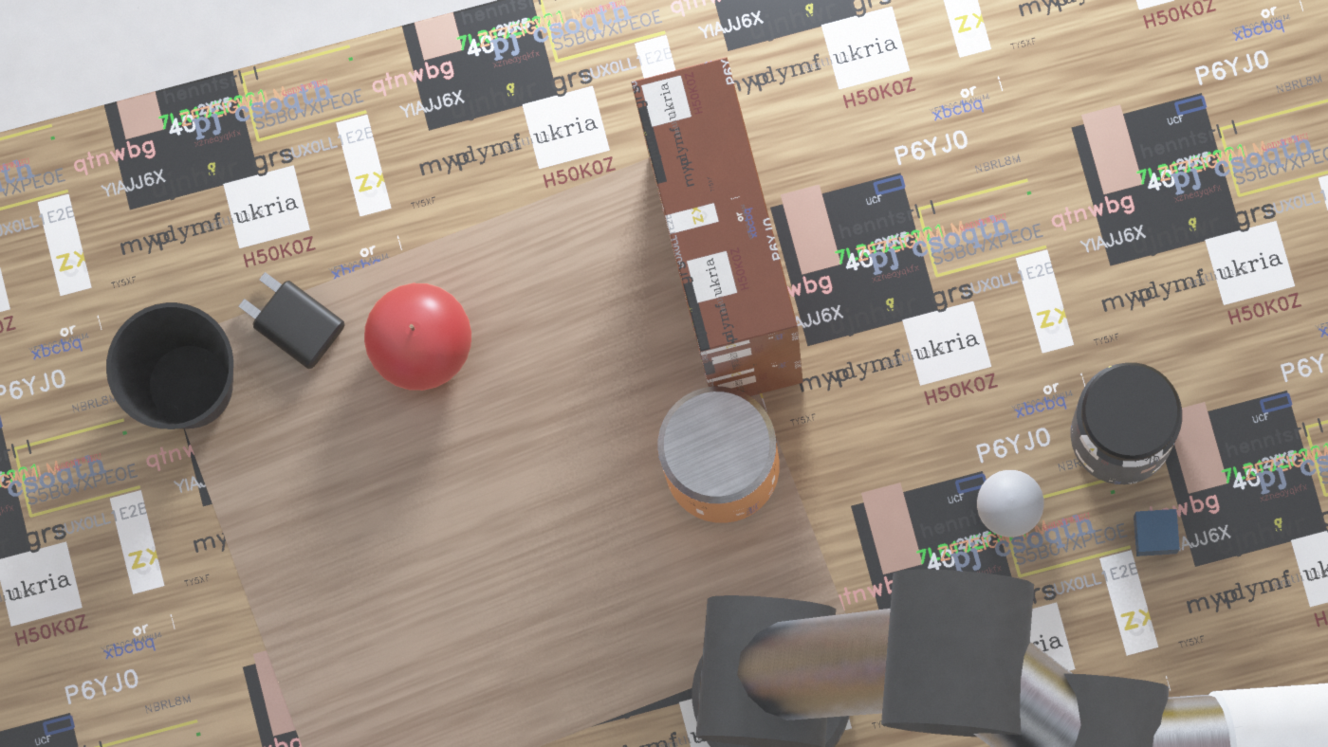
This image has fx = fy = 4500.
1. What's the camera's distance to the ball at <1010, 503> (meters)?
2.85 metres.
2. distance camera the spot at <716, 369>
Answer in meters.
2.77 metres.
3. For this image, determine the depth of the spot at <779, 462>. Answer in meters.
2.90 metres.
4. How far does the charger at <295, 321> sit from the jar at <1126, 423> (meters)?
0.55 metres.
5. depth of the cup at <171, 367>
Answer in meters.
2.93 metres.
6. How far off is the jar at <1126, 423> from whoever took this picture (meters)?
2.79 metres.
